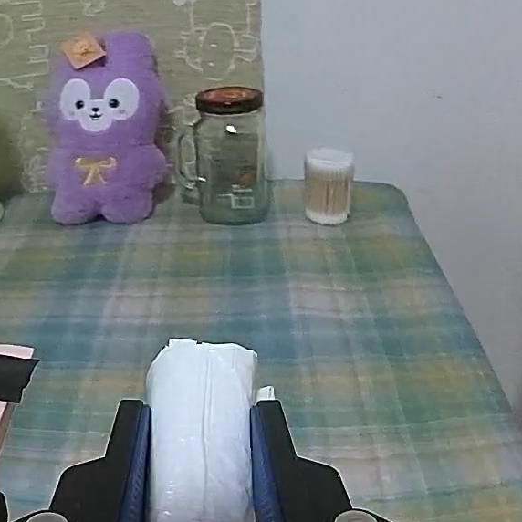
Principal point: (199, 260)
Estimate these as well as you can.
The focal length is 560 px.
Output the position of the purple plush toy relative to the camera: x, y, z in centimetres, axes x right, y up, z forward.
(-9.9, 12.7, 60.7)
